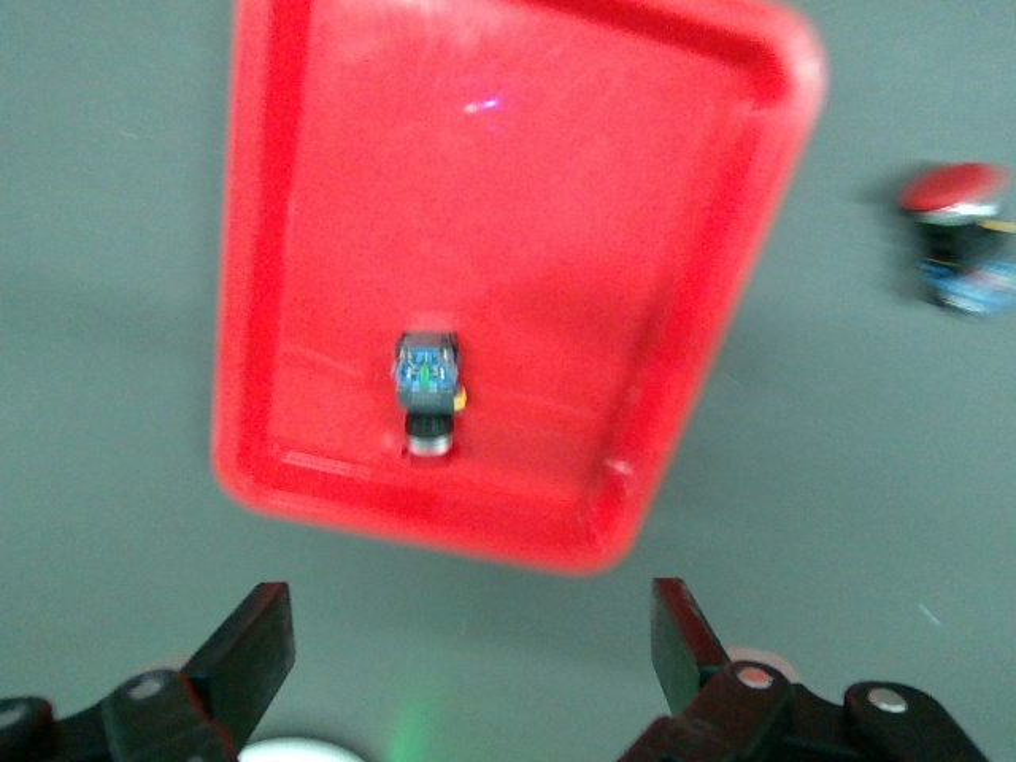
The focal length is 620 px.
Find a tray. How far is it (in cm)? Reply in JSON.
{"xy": [524, 191], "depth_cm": 33.2}
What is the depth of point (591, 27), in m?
0.30
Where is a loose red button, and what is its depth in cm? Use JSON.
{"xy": [959, 237], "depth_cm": 32.3}
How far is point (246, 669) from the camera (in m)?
0.13
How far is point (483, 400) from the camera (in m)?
0.39
